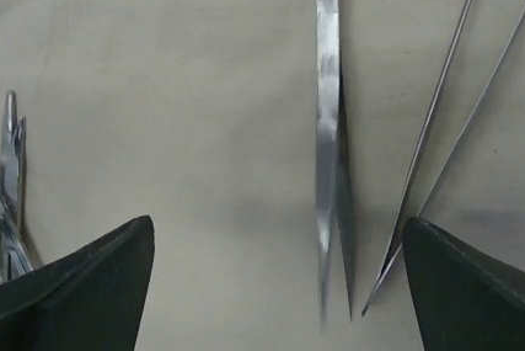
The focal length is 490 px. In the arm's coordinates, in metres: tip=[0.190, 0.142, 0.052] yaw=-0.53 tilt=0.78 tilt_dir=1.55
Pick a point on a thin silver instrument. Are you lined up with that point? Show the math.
Thin silver instrument: pixel (335, 200)
Spot straight below the gripper: (323, 199)
Error right in the image ≈ 0.004 m
Error up in the image ≈ 0.000 m
Image right, in the arm's axes = (cos(yaw), sin(yaw)) = (cos(-0.53), sin(-0.53)) = (0.863, -0.506)
Image up, in the arm's axes = (-sin(yaw), cos(yaw)) = (0.506, 0.863)
Move = error right × image right + error up × image up = 0.004 × (0.863, -0.506) + 0.000 × (0.506, 0.863) = (0.003, -0.002) m
New position = tip + move = (0.190, 0.142) + (0.003, -0.002) = (0.193, 0.140) m
Length of the move = √(0.003² + (-0.002)²) = 0.004 m
Lined up (within 0.02 m)? 0.004 < 0.02, so yes
